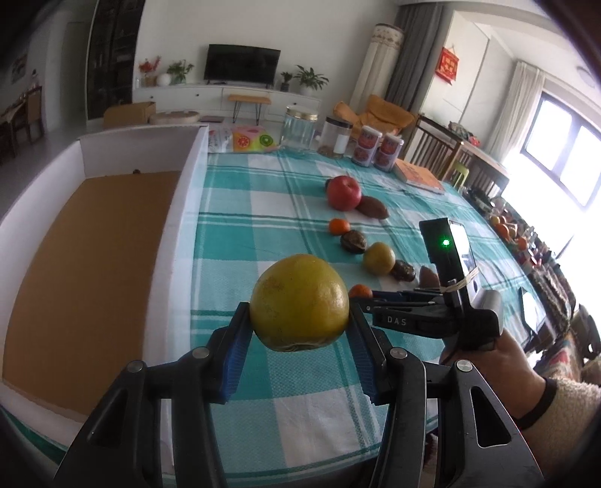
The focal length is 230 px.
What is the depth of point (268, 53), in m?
1.976
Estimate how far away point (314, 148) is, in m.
0.658
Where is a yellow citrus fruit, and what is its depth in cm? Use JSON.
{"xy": [299, 300], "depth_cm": 9.8}
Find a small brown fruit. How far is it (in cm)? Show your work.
Location: (353, 241)
Opposite edges: (340, 242), (366, 242)
Size in pixels = 366 - 340 = 26 px
Real size: about 4.1 cm
Distance from the camera = focal length * real size / size in pixels = 230 * 4.1 / 26 = 36.3 cm
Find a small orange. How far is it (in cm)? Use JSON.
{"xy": [339, 226], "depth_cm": 36.4}
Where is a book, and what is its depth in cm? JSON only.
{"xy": [414, 175], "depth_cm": 68.2}
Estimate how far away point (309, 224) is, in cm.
38.8
